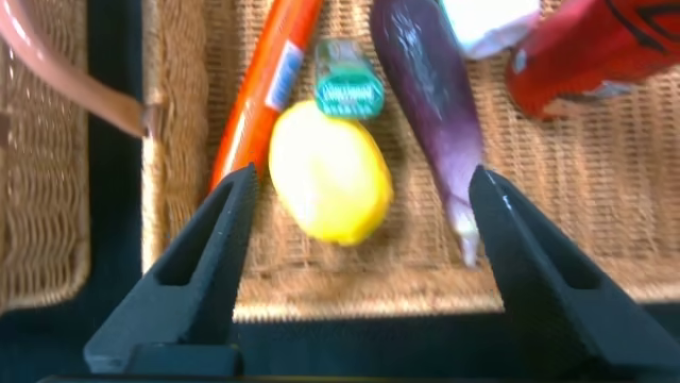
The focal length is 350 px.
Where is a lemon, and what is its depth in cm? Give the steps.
Position in the image: (329, 171)
Edge pixels: (282, 115), (374, 229)
Size in the image = sqrt((374 - 282)^2 + (229 - 115)^2) = 146 px
Physical size ≈ 7.6 cm
Distance = focal length * physical size / size in the image = 350 * 7.6 / 146 = 18.2 cm
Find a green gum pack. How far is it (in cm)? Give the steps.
Position in the image: (347, 86)
Edge pixels: (316, 78), (378, 78)
Size in the image = 378 - 316 = 62 px
Physical size ≈ 3.2 cm
Distance = focal length * physical size / size in the image = 350 * 3.2 / 62 = 18.1 cm
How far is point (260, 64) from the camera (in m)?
0.204
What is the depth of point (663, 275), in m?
0.188
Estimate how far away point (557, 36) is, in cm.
17.5
